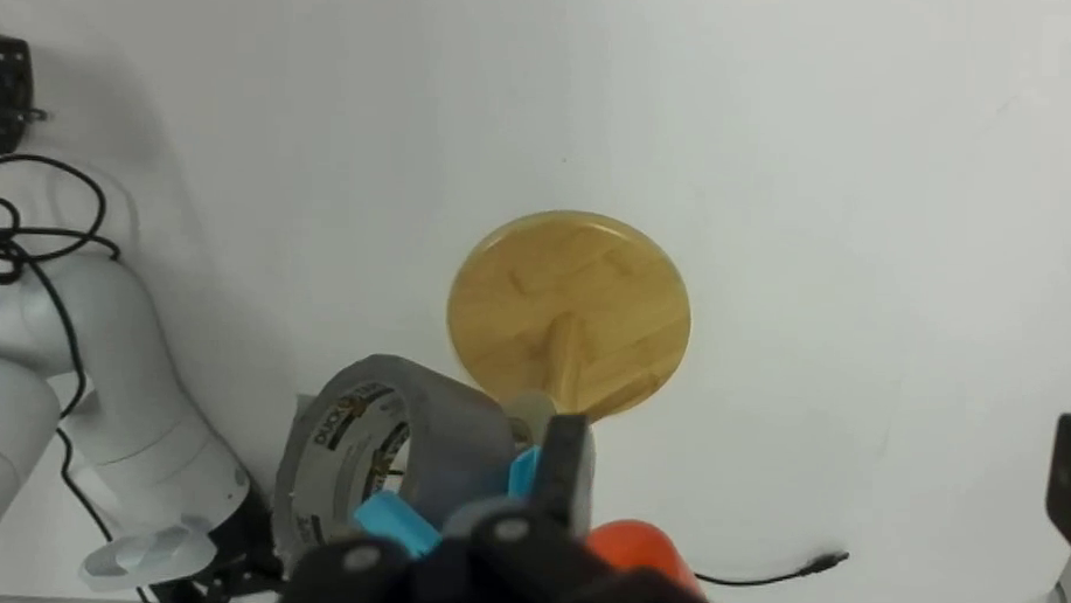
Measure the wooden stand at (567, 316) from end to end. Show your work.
Physical size ≈ 16.4 cm
Edges: (464, 368), (673, 264)
Size in pixels = √((673 - 464)² + (368 - 264)²) = 233 px
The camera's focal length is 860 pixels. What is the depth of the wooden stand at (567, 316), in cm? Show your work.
Depth = focal length · physical size / size in pixels = 860 · 16.4 / 233 = 60.5 cm
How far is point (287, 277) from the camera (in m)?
0.576
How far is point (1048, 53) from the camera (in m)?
0.495
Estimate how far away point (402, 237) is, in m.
0.559
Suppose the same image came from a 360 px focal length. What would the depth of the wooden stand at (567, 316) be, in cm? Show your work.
Depth = focal length · physical size / size in pixels = 360 · 16.4 / 233 = 25.3 cm
